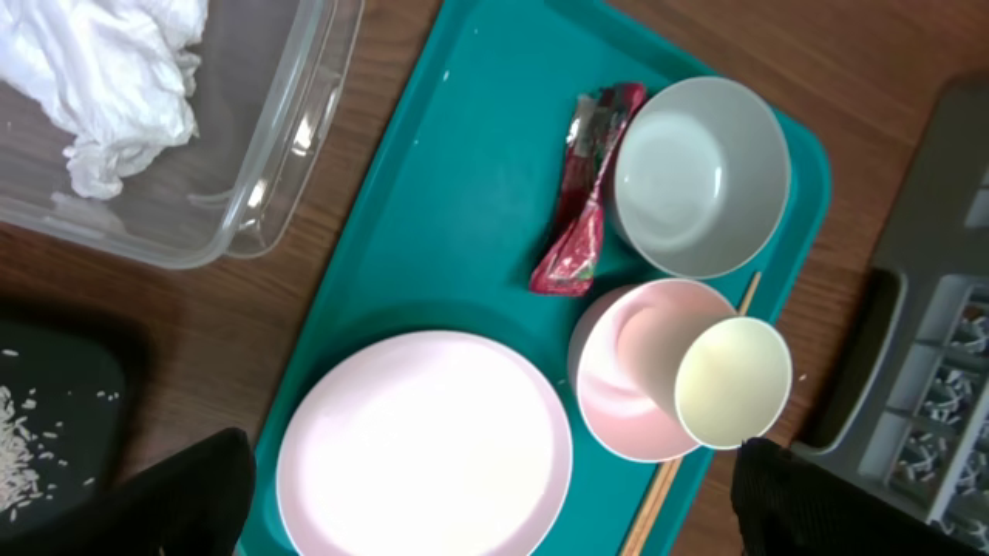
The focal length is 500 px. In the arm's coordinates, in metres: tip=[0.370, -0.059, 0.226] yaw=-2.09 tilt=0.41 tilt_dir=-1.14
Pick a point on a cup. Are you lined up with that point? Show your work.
Cup: pixel (734, 383)
Spot straight below the gripper: (403, 287)
Error right in the picture ≈ 0.175 m
Error up in the picture ≈ -0.045 m
Picture right, in the arm's axes = (cos(yaw), sin(yaw)) = (cos(-2.09), sin(-2.09)) = (-0.496, -0.868)
Picture up, in the arm's axes = (-sin(yaw), cos(yaw)) = (0.868, -0.496)
Move = error right × picture right + error up × picture up = 0.175 × (-0.496, -0.868) + (-0.045) × (0.868, -0.496) = (-0.126, -0.130) m
Target = tip + move = (0.370, -0.059) + (-0.126, -0.130) = (0.244, -0.189) m
Distance to move = √((-0.126)² + (-0.130)²) = 0.181 m
Lined up (within 0.02 m)? 0.181 ≥ 0.02, so no
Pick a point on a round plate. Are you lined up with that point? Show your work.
Round plate: pixel (425, 448)
Spot straight below the gripper: (403, 287)
Error right in the picture ≈ 0.012 m
Error up in the picture ≈ -0.108 m
Picture right, in the arm's axes = (cos(yaw), sin(yaw)) = (cos(-2.09), sin(-2.09)) = (-0.496, -0.868)
Picture up, in the arm's axes = (-sin(yaw), cos(yaw)) = (0.868, -0.496)
Move = error right × picture right + error up × picture up = 0.012 × (-0.496, -0.868) + (-0.108) × (0.868, -0.496) = (-0.100, 0.043) m
Target = tip + move = (0.370, -0.059) + (-0.100, 0.043) = (0.270, -0.016) m
Distance to move = √((-0.100)² + 0.043²) = 0.109 m
Lined up (within 0.02 m)? 0.109 ≥ 0.02, so no
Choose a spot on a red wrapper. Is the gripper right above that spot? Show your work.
Red wrapper: pixel (584, 232)
Spot straight below the gripper: (403, 287)
Error right in the picture ≈ 0.106 m
Error up in the picture ≈ 0.035 m
Picture right, in the arm's axes = (cos(yaw), sin(yaw)) = (cos(-2.09), sin(-2.09)) = (-0.496, -0.868)
Picture up, in the arm's axes = (-sin(yaw), cos(yaw)) = (0.868, -0.496)
Move = error right × picture right + error up × picture up = 0.106 × (-0.496, -0.868) + 0.035 × (0.868, -0.496) = (-0.022, -0.109) m
Target = tip + move = (0.370, -0.059) + (-0.022, -0.109) = (0.348, -0.168) m
Distance to move = √((-0.022)² + (-0.109)²) = 0.111 m
Lined up (within 0.02 m)? 0.111 ≥ 0.02, so no
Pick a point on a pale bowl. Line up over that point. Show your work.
Pale bowl: pixel (699, 175)
Spot straight below the gripper: (403, 287)
Error right in the picture ≈ 0.201 m
Error up in the picture ≈ 0.075 m
Picture right, in the arm's axes = (cos(yaw), sin(yaw)) = (cos(-2.09), sin(-2.09)) = (-0.496, -0.868)
Picture up, in the arm's axes = (-sin(yaw), cos(yaw)) = (0.868, -0.496)
Move = error right × picture right + error up × picture up = 0.201 × (-0.496, -0.868) + 0.075 × (0.868, -0.496) = (-0.035, -0.212) m
Target = tip + move = (0.370, -0.059) + (-0.035, -0.212) = (0.335, -0.271) m
Distance to move = √((-0.035)² + (-0.212)²) = 0.215 m
Lined up to begin with (within 0.02 m)? 0.215 ≥ 0.02, so no
